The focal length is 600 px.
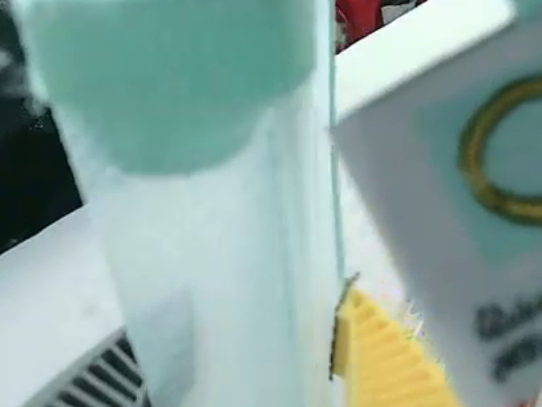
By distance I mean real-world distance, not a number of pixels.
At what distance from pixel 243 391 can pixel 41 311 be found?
1.097 feet

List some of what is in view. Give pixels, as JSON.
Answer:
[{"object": "pouch", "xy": [194, 109]}]

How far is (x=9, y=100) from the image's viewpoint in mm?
458

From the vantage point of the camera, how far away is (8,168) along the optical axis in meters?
0.50

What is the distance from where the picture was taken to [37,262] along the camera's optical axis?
17.17 inches

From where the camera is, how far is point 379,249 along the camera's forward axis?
344 mm

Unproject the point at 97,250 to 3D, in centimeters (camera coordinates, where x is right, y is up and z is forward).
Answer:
(-12.5, -3.4, 42.6)

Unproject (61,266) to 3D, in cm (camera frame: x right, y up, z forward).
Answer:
(-15.1, -4.5, 42.3)

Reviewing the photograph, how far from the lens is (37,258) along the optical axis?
44.1cm

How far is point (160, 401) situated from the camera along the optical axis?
9.4cm

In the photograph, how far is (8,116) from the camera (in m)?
0.47

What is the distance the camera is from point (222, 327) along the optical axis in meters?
0.08
